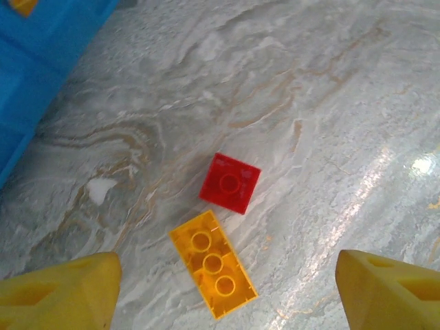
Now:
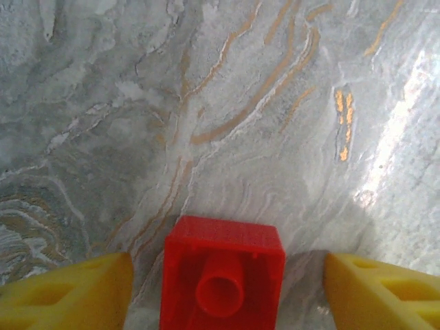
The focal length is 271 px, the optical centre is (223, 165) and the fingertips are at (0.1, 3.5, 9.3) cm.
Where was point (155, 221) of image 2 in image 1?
[201, 157]
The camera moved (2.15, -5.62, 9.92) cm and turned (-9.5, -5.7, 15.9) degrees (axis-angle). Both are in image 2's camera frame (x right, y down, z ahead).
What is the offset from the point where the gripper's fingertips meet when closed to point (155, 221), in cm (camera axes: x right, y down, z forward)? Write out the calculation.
Same point in image 1: (201, 157)
Lens distortion: small
Without the rotation = (201, 157) rotated by (9.5, 5.7, -15.9) degrees = (220, 115)
Shift in y = 115 − 221 = -106 px
Pixels from centre = 115 − 165 = -50 px
Depth = (focal length × move down − pixels from centre × move ahead) / shift = (271 × (-5.62) − (-50) × 9.92) / (-106) = (-1523.02 − (-496)) / (-106) = -1027.02 / (-106) = 9.7 cm
Right of the camera = (x − centre x) × depth / focal length = (155 − 223) × 9.7 / 271 = -2.4 cm
Down from the camera = (y − centre y) × depth / focal length = (221 − 165) × 9.7 / 271 = 2.0 cm
Offset = (right, down, depth) − fingertips = (-2.4, 2.0, 9.7) − (0.1, 3.5, 9.3) = (-2.5, -1.5, 0.4) cm
Between the fingers? maybe
